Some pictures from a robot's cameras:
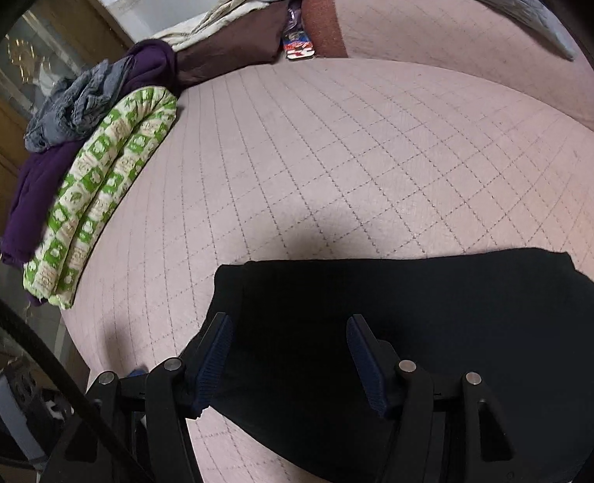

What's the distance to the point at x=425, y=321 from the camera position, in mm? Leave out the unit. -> 157
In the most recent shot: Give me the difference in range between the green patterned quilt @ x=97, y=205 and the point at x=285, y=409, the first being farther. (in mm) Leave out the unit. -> 162
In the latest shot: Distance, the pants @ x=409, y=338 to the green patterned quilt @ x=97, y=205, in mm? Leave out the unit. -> 494
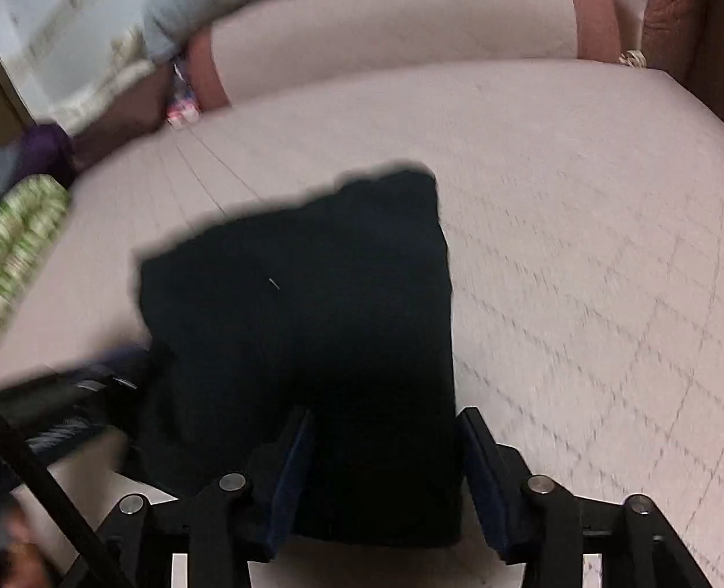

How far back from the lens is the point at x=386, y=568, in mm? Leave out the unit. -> 113
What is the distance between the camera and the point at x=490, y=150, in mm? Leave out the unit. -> 267
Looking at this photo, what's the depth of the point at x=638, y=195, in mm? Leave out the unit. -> 195
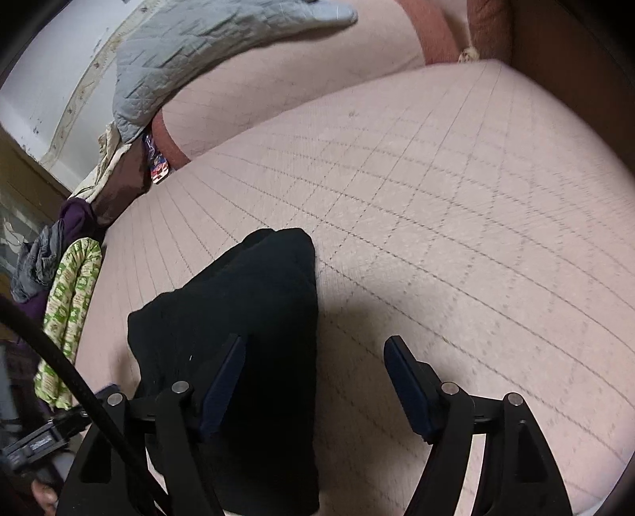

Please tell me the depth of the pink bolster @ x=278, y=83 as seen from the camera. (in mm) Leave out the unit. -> 389
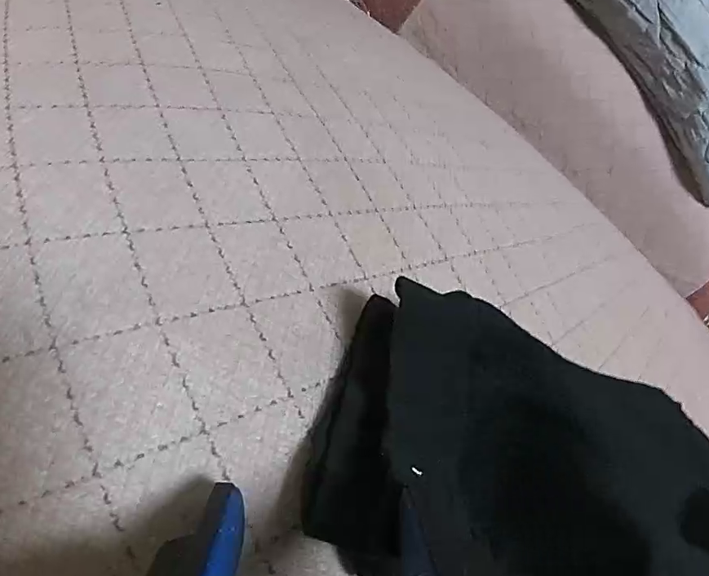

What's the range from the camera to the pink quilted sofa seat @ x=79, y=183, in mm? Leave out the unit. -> 151
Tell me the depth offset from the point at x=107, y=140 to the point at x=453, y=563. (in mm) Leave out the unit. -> -91
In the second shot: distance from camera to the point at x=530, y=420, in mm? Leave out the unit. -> 138
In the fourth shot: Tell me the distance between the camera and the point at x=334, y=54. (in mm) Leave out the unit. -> 361
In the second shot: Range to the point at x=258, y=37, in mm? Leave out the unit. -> 477
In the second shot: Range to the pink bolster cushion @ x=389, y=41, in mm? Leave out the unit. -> 458
